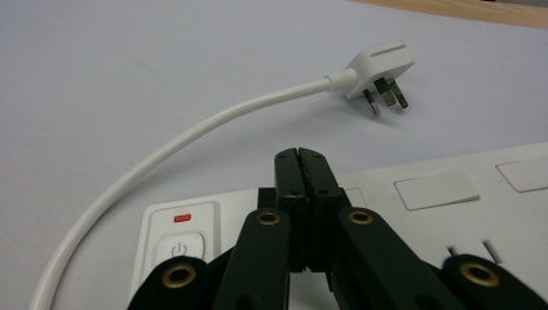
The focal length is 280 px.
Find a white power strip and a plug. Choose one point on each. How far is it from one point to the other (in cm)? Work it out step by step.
White power strip: at (462, 204), depth ≈ 10.7 cm
Plug: at (383, 61), depth ≈ 15.8 cm
Gap in the image plane ≈ 7.3 cm
Depth gap = 15.8 - 10.7 = 5.1 cm
Total distance = √(gap in the image plane² + depth gap²) = √(7.3² + 5.1²) = 8.9 cm
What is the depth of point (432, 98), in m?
0.18
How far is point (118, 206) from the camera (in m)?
0.15
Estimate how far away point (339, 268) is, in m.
0.07
